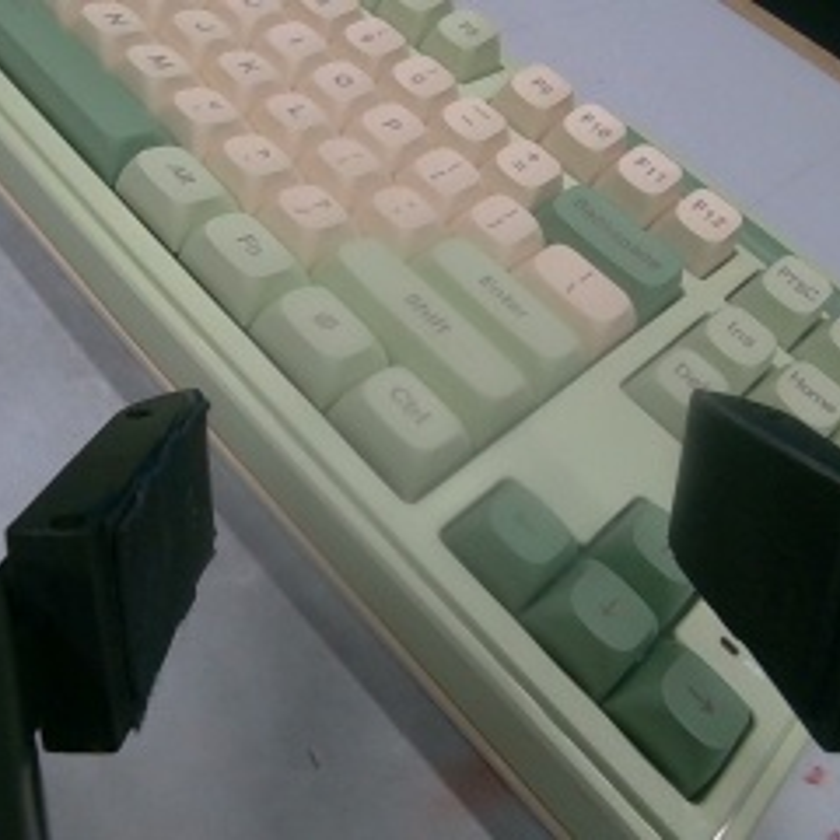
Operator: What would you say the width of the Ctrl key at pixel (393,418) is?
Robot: Looks like 2.3 cm.
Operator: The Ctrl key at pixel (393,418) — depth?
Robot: About 13.6 cm.
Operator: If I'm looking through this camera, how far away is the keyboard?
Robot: It's 16.5 cm away.
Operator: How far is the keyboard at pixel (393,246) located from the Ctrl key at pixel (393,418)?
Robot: Straight line: 4.7 cm.
